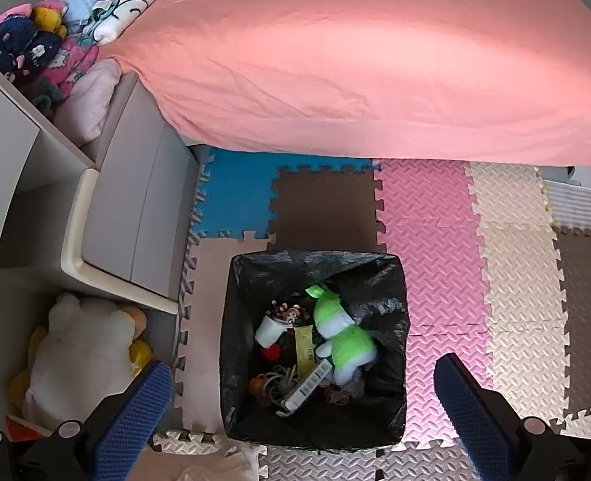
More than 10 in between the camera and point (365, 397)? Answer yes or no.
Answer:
yes
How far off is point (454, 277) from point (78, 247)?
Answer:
32.9 in
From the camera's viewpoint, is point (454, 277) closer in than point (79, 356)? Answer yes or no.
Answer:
no
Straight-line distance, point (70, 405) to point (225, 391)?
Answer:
16.3 in
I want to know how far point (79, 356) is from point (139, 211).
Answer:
14.6 in
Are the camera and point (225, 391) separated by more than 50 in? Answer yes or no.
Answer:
no
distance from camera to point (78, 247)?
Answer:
17.8 in
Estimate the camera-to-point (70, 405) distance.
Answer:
20.8 in
